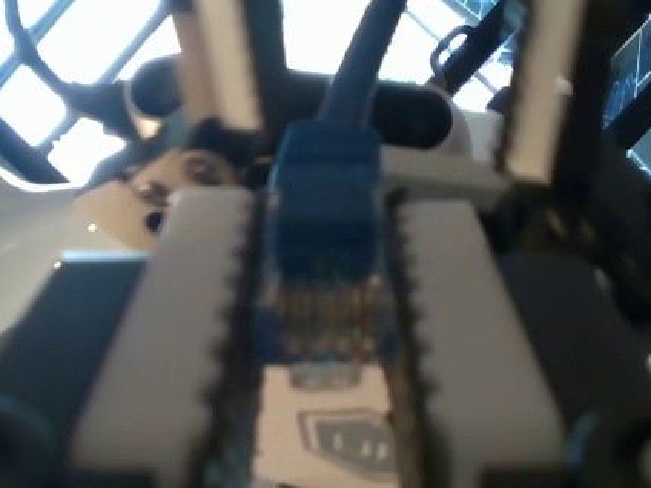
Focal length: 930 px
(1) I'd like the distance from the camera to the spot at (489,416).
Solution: 8.1 cm
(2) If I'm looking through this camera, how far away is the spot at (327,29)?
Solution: 292.7 cm
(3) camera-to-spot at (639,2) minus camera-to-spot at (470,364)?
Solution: 226.9 cm
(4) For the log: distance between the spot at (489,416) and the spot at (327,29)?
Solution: 292.8 cm
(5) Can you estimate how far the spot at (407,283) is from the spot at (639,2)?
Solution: 246.3 cm
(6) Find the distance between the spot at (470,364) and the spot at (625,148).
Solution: 238.9 cm
